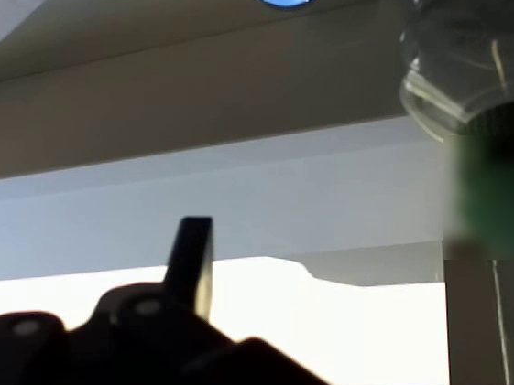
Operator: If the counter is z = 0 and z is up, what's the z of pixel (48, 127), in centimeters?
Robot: 6.2 centimeters.
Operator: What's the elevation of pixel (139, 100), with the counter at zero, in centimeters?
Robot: 5.1 centimeters.
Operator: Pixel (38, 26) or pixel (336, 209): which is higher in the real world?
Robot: Pixel (336, 209).
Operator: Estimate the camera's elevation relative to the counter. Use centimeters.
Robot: 33.8 centimeters.
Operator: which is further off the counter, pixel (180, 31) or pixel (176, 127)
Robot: Pixel (176, 127).
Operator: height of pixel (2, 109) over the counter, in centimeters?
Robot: 3.4 centimeters.
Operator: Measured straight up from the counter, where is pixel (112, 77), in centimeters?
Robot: 2.3 centimeters.
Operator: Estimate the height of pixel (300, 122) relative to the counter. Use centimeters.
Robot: 9.3 centimeters.
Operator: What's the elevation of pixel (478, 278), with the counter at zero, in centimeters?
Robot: 11.7 centimeters.
